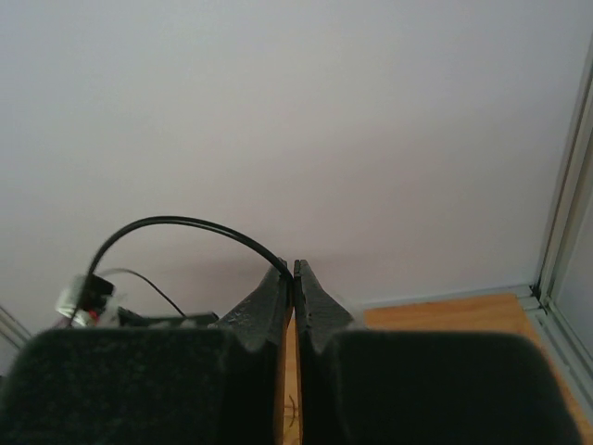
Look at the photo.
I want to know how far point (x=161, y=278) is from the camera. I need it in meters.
~0.748 m.

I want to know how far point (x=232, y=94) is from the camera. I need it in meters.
~0.514 m.

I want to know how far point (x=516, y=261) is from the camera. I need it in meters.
~0.679 m.

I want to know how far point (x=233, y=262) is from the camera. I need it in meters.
~0.711 m.

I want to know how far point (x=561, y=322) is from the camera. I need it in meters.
~0.648 m.

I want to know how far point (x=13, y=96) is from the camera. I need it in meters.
~0.533 m.

